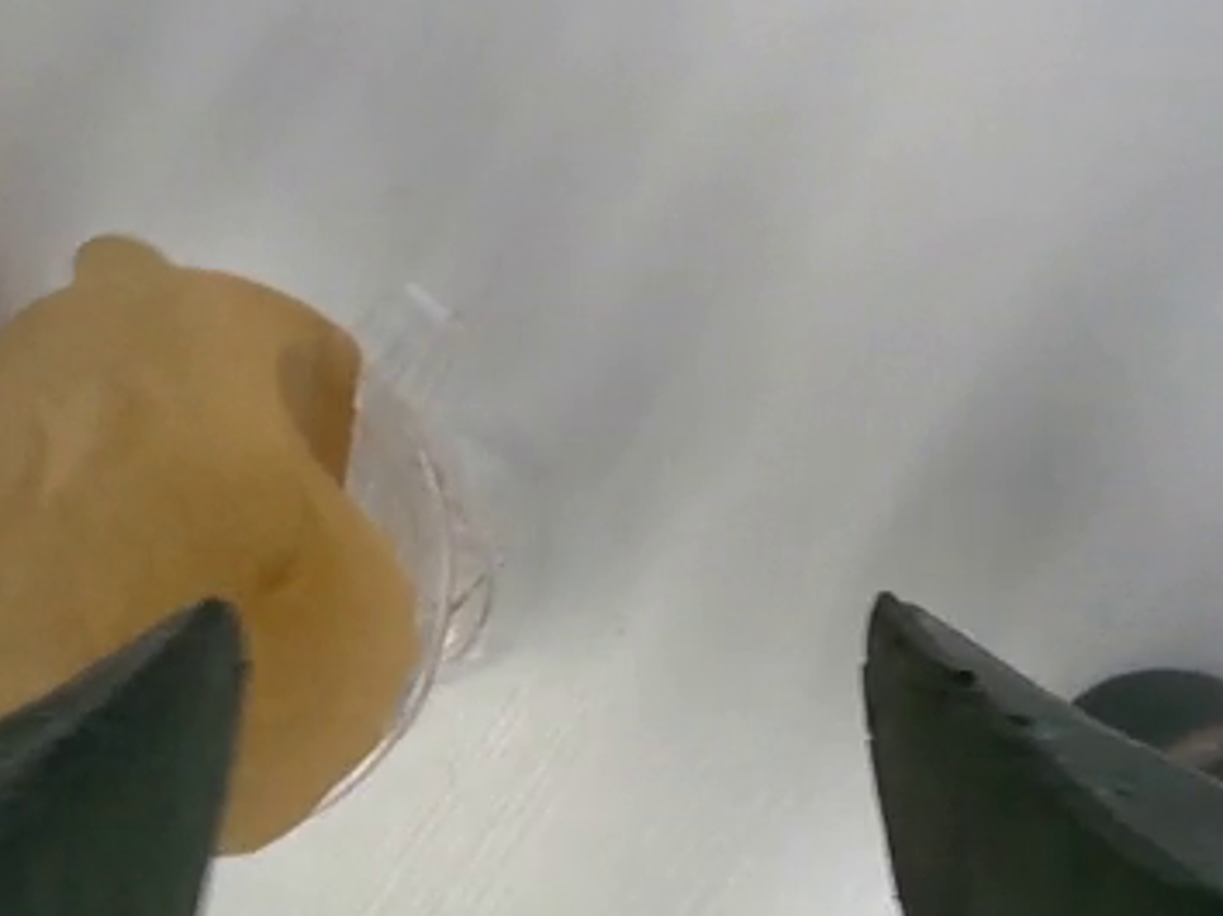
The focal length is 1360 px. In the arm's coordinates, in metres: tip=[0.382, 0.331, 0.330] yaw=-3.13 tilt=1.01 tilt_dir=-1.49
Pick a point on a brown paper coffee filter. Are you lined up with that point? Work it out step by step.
Brown paper coffee filter: pixel (153, 461)
Spot straight below the gripper: (662, 631)
Error right in the image ≈ -0.076 m
Error up in the image ≈ 0.028 m
Image right, in the arm's axes = (cos(yaw), sin(yaw)) = (cos(-3.13), sin(-3.13)) = (-1.000, -0.012)
Image up, in the arm's axes = (-sin(yaw), cos(yaw)) = (0.012, -1.000)
Move = error right · image right + error up · image up = -0.076 · (-1.000, -0.012) + 0.028 · (0.012, -1.000) = (0.076, -0.027) m
Target = tip + move = (0.382, 0.331) + (0.076, -0.027) = (0.458, 0.304) m
Distance to move = √(0.076² + (-0.027)²) = 0.081 m
Lined up (within 0.02 m)? 0.081 ≥ 0.02, so no
